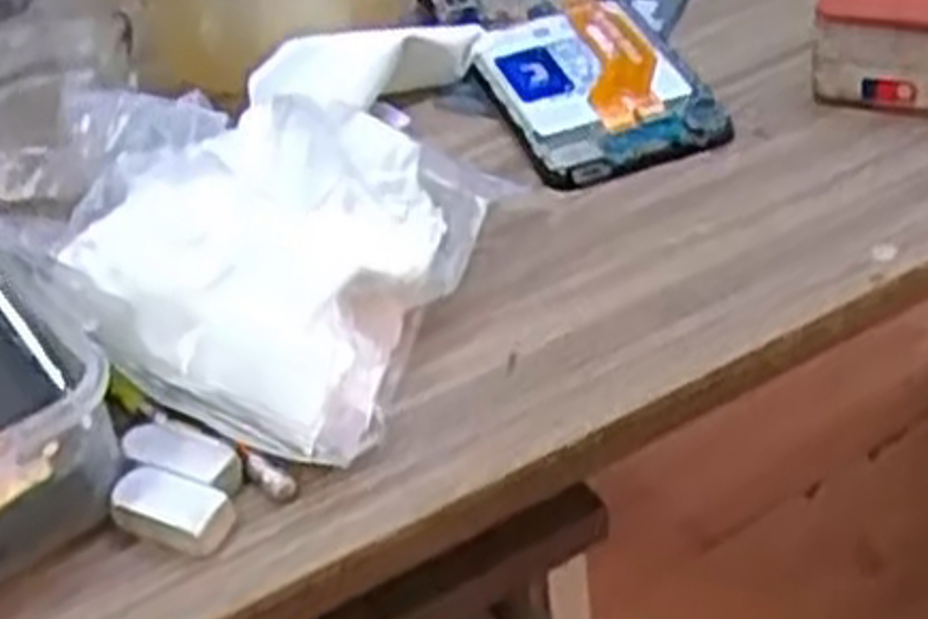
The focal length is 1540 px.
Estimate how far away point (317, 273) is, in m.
0.458
